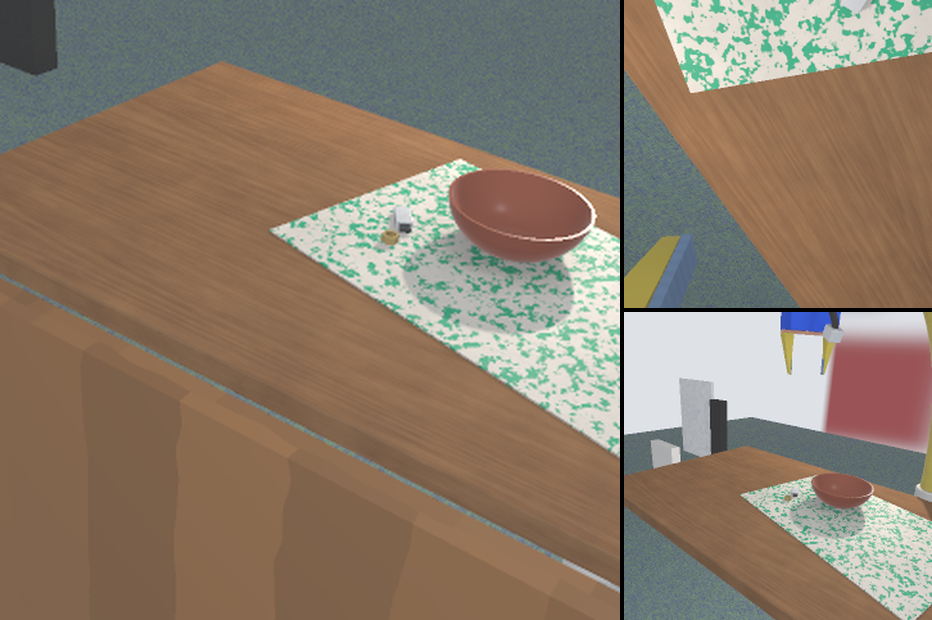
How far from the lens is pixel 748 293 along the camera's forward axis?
196.9 centimetres

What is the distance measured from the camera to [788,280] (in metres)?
0.55

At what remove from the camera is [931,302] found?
536 mm

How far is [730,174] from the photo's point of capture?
1.553 feet

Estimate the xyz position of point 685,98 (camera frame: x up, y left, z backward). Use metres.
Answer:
(0.054, 0.088, -0.431)

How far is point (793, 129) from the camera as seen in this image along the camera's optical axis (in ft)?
1.41

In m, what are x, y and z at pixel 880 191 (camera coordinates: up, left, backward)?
(-0.040, -0.110, -0.456)

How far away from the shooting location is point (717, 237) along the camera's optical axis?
1.81 m

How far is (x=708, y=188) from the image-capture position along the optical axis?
1679 millimetres

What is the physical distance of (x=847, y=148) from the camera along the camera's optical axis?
43.3 cm

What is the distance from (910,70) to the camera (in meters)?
0.38
